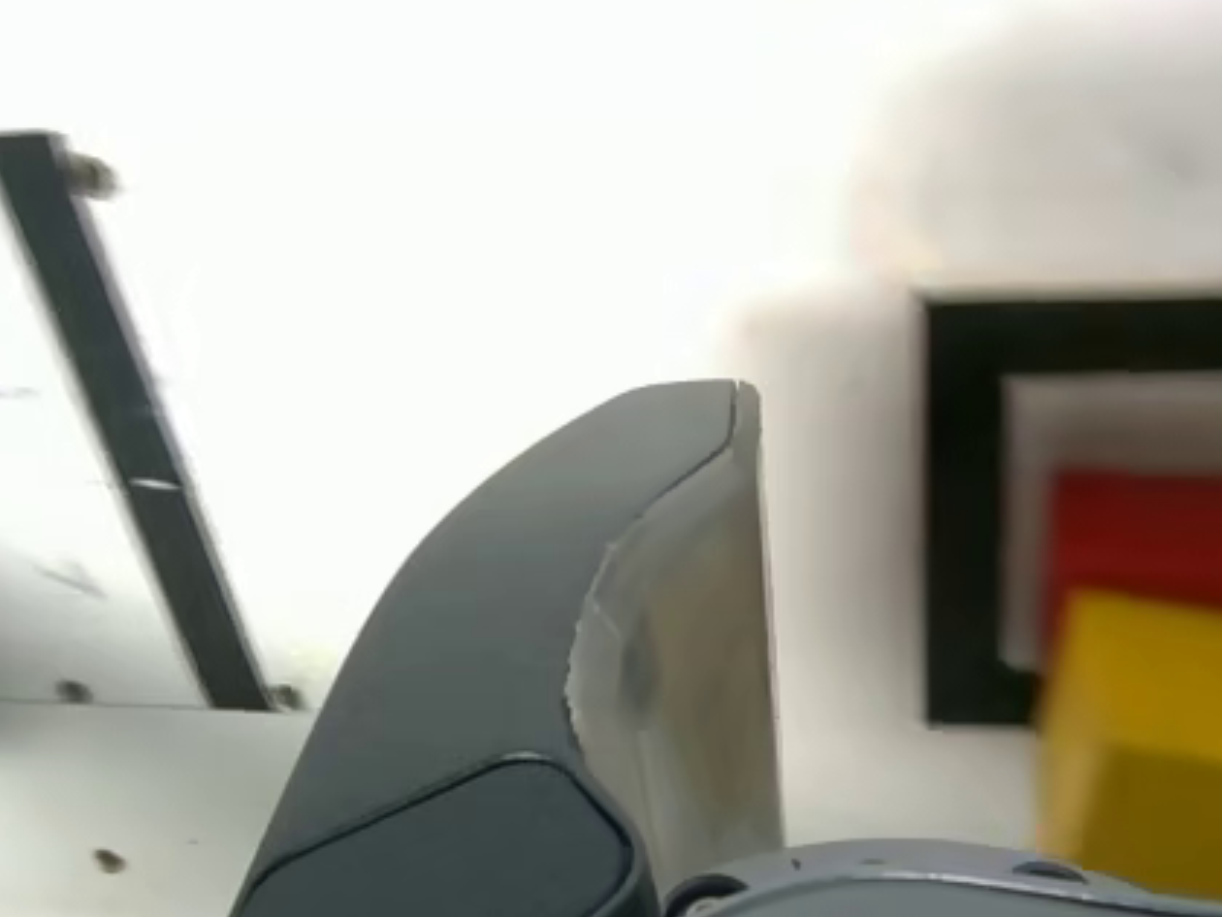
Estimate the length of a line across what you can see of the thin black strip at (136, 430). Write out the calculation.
Real size ≈ 14.8 cm
Opposite edges: (17, 135), (249, 709)
Size in the image = sqrt((249 - 17)^2 + (709 - 135)^2) = 619 px
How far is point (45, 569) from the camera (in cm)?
28.7
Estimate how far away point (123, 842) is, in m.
0.336
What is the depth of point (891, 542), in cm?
24.6
